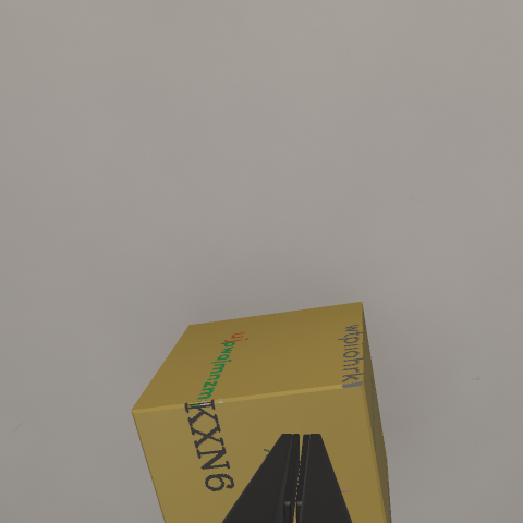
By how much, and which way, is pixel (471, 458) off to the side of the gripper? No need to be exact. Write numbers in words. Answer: Right six centimetres.
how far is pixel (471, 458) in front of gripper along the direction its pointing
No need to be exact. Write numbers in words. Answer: Seven centimetres.
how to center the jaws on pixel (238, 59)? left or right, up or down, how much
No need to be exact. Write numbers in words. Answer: Left two centimetres / up ten centimetres.
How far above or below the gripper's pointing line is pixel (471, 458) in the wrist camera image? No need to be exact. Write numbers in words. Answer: Down five centimetres.
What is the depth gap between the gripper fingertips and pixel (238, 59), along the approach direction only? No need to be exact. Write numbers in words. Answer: Seven centimetres.
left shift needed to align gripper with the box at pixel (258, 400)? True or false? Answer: True.
